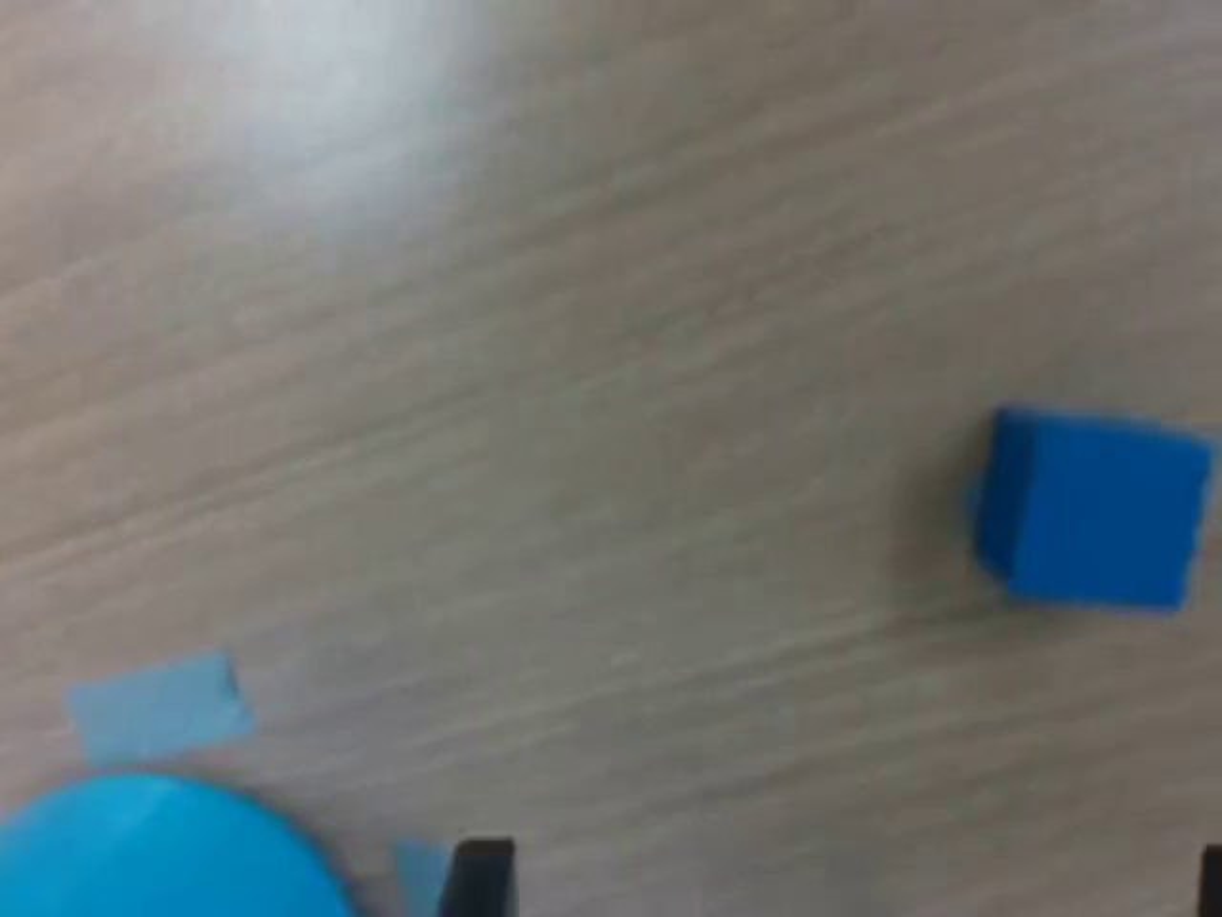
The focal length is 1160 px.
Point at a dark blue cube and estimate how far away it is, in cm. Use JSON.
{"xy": [1093, 501], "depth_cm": 17.2}
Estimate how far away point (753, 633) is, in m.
0.207
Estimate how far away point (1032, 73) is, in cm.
18.6
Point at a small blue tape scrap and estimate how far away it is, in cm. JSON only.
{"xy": [159, 711], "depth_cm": 21.9}
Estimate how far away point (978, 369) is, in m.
0.195
